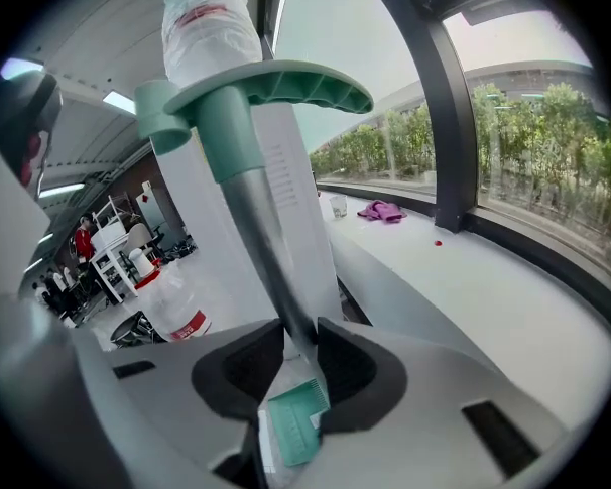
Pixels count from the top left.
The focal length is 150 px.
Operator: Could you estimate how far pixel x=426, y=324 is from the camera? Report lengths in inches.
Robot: roughly 8.7 in
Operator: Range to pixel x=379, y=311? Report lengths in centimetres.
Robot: roughly 40.4 cm
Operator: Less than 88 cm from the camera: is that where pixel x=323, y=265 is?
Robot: yes
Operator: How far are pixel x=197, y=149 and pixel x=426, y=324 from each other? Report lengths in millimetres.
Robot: roughly 515 mm
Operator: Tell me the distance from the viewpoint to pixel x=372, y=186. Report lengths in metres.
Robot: roughly 0.761 m
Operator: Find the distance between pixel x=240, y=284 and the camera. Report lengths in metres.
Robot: roughly 0.327 m
